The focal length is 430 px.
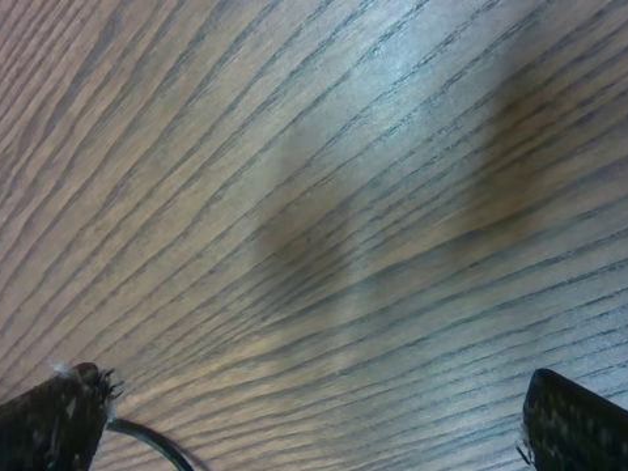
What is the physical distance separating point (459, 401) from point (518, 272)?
5.2 cm

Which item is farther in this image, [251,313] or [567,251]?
[251,313]

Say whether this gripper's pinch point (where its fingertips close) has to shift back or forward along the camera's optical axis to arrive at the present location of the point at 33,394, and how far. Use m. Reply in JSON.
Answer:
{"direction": "back", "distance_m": 0.020}

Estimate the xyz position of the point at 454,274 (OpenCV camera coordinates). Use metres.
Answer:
(0.044, 0.012, 0.133)

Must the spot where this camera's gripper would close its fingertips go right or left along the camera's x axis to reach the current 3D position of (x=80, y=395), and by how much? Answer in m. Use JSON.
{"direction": "left", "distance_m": 0.048}

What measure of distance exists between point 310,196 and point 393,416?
0.292ft

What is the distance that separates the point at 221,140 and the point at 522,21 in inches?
3.74

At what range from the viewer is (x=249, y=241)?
0.154 meters

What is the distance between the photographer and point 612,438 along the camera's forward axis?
0.226ft

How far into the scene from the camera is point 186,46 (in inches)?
5.38

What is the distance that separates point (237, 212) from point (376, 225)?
0.050 meters

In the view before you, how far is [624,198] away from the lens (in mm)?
111

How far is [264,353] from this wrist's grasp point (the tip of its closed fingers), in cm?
7.8

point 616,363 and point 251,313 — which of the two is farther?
point 251,313

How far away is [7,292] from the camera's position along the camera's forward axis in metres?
0.208

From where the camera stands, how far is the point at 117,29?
143mm

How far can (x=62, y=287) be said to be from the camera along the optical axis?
0.637 feet

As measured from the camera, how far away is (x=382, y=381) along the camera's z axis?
15.6 centimetres

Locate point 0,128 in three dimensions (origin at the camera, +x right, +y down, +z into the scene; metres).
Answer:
(-0.128, -0.044, 0.174)

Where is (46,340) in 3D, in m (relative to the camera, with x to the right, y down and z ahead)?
(-0.132, 0.052, 0.211)

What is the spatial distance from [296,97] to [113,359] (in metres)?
0.151

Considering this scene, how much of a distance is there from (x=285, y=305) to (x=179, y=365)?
6.4 cm

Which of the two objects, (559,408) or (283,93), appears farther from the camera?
(283,93)

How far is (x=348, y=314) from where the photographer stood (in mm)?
151

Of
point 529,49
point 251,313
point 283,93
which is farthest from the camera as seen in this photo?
point 251,313

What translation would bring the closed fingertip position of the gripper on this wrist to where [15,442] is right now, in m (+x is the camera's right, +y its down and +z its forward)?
(-0.048, -0.002, -0.028)

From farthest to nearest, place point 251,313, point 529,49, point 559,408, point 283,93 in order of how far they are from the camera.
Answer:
1. point 251,313
2. point 283,93
3. point 529,49
4. point 559,408
